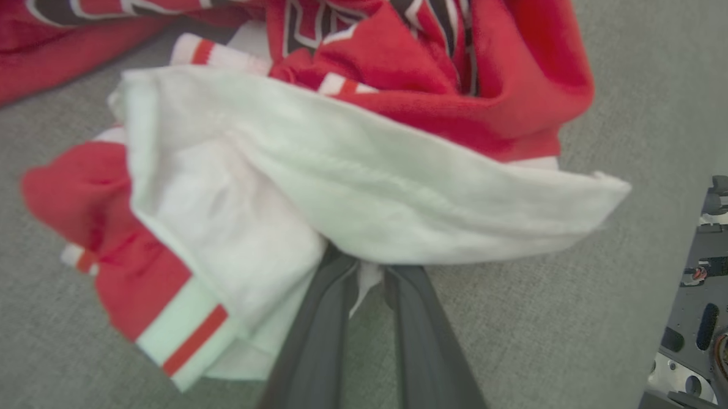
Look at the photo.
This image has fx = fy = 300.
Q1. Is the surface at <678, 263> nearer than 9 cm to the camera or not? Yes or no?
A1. no

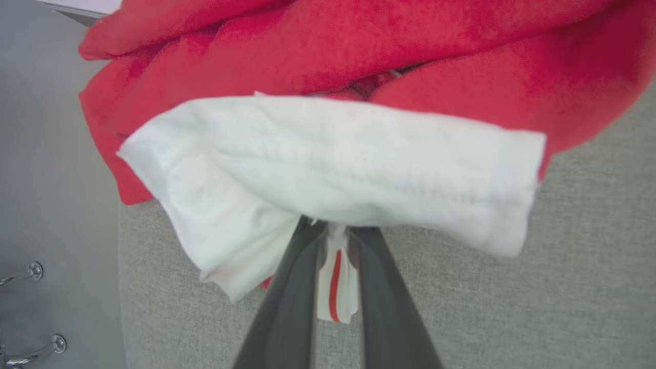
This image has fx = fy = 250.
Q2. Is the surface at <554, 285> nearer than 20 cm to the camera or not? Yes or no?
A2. yes

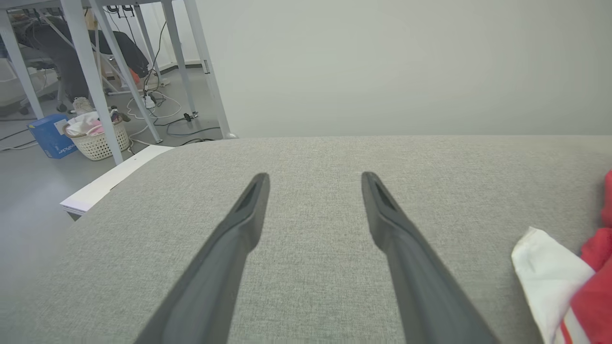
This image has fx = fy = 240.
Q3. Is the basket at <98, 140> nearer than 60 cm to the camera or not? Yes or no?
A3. no

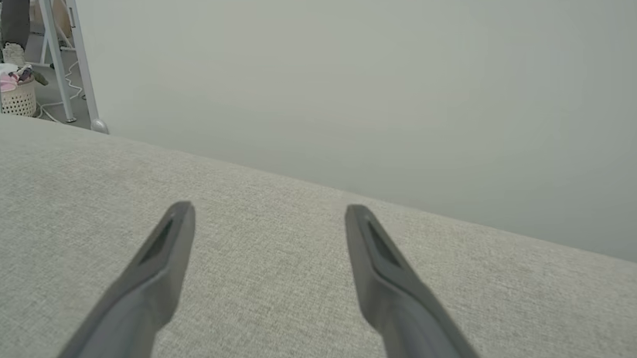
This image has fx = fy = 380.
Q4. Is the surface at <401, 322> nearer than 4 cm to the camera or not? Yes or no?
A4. no

